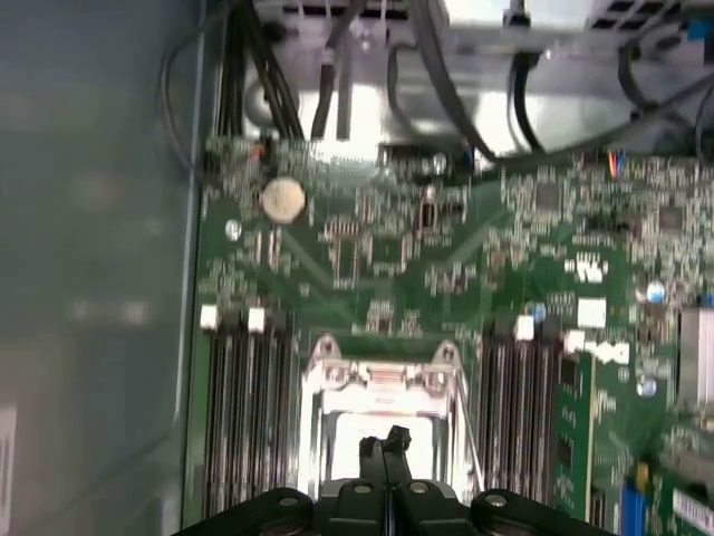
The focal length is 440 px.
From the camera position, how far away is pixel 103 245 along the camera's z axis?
138 millimetres

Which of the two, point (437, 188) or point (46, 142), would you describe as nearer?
point (46, 142)

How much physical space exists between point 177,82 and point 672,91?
0.786ft

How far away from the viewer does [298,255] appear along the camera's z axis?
208 mm

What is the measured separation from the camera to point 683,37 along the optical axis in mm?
217

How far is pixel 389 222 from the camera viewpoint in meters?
0.208

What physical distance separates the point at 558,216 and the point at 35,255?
0.203 m

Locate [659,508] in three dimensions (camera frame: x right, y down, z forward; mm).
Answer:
(127, 98, 183)

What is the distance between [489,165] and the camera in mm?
209

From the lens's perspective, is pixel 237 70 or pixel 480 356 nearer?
pixel 480 356

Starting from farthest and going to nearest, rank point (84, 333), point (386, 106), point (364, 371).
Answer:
point (386, 106) → point (364, 371) → point (84, 333)

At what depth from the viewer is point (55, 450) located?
11.9cm

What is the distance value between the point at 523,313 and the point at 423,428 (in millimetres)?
70

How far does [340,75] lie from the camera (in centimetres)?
22.5

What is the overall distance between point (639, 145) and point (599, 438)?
0.145m

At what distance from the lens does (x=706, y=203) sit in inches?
8.15

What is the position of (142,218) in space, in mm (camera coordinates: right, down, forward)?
(-79, -21, 162)

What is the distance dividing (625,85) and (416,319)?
0.464 ft

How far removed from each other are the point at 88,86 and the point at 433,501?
0.146 metres

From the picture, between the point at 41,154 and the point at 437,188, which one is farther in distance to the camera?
the point at 437,188

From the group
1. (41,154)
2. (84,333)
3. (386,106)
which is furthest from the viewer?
(386,106)

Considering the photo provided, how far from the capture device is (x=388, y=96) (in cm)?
22.4

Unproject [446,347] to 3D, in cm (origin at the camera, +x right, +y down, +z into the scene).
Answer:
(4.2, 3.4, 20.6)
